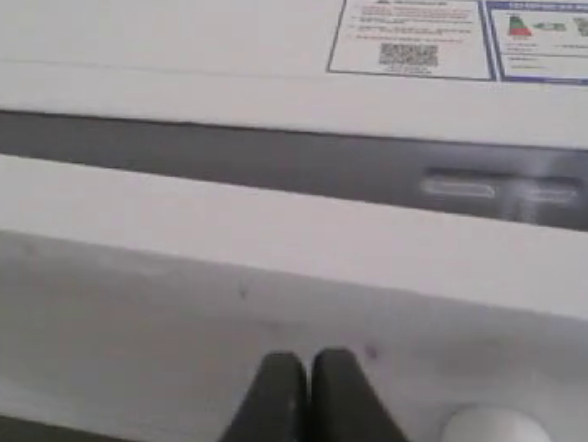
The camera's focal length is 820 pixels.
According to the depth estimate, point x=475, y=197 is 19 centimetres from the camera.
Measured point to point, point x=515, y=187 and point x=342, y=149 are 4 centimetres apart.
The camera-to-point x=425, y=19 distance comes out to 26 centimetres.
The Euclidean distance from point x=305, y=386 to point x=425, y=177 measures 9 centimetres.
